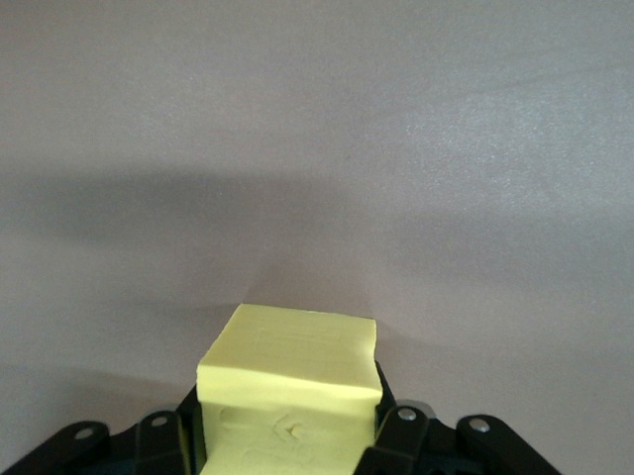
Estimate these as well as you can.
From the look of it, the surface at (9, 244) is 180mm from the camera.
The yellow cube near (289, 371) has a depth from the camera of 123mm.
Taking depth into account, the surface at (114, 210) and the yellow cube near (289, 371) are 113mm apart.
The Euclidean distance from the surface at (74, 285) to the surface at (199, 354) measures 68mm.
When the surface at (558, 145) and the surface at (199, 354) are compared by distance to the camera, the closer is the surface at (558, 145).
